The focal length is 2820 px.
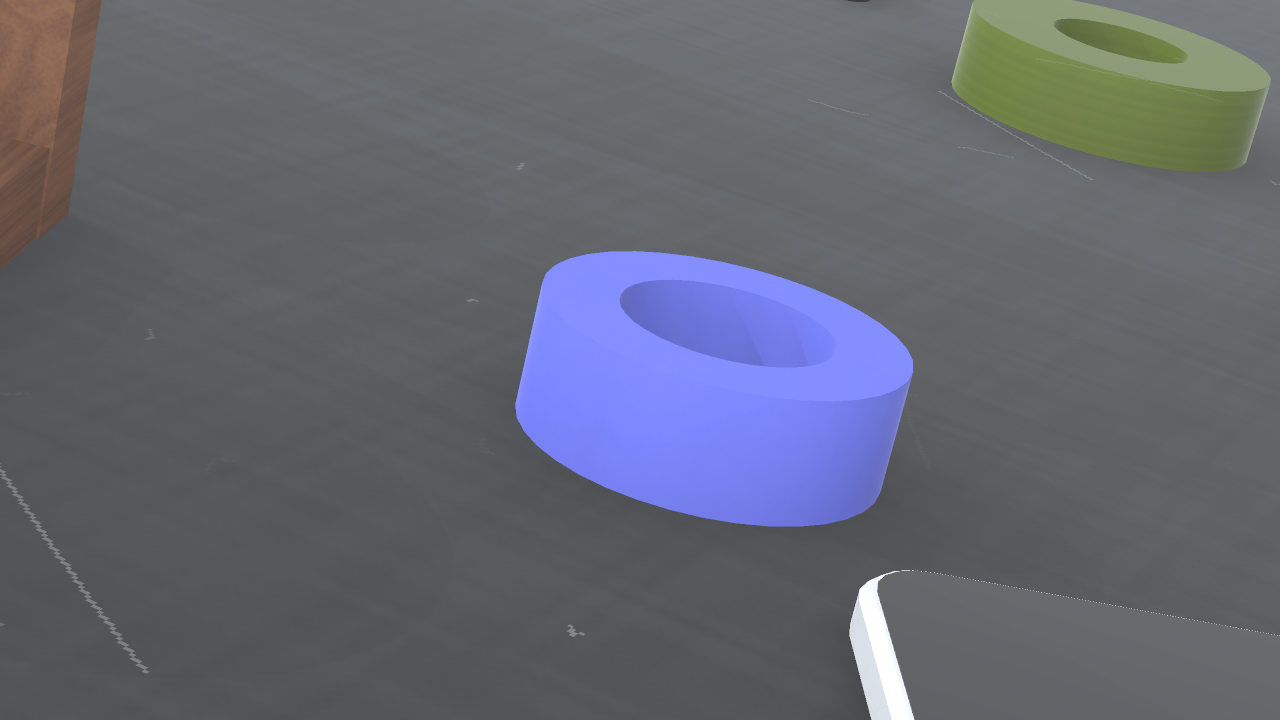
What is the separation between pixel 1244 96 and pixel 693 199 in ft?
0.540

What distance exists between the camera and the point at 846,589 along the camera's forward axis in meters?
0.373

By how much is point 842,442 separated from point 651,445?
2.7 centimetres

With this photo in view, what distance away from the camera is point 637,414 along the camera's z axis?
383 millimetres

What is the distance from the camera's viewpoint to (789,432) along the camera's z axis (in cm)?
38.2

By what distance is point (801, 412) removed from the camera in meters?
0.382

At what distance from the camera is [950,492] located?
16.30 inches

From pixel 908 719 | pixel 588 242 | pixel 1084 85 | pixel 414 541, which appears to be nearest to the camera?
pixel 908 719

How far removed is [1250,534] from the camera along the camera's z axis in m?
0.425

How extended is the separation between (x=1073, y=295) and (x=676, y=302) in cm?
12.6

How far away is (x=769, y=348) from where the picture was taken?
0.420 m

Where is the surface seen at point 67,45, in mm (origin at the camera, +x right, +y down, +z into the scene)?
(-85, -47, 418)

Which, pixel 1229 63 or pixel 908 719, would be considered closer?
pixel 908 719

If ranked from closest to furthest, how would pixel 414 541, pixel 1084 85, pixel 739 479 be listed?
pixel 414 541
pixel 739 479
pixel 1084 85

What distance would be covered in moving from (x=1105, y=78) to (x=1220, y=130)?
0.031m

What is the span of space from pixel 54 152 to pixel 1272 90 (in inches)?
15.53

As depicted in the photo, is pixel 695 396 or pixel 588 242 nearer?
pixel 695 396

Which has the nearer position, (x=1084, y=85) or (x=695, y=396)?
(x=695, y=396)

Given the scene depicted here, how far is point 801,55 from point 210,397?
0.289 m

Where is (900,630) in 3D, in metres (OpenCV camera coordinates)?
(0.032, 0.033, 0.345)

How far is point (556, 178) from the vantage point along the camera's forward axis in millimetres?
517

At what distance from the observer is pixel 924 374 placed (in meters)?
0.461

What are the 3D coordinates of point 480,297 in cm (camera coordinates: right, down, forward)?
(-2.5, -1.0, 44.8)
